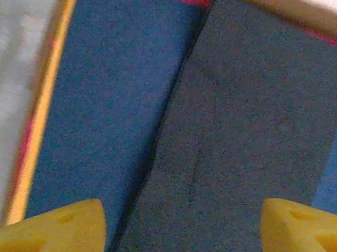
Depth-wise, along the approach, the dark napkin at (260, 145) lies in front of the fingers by 87mm.
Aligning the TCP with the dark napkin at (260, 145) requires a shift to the right.
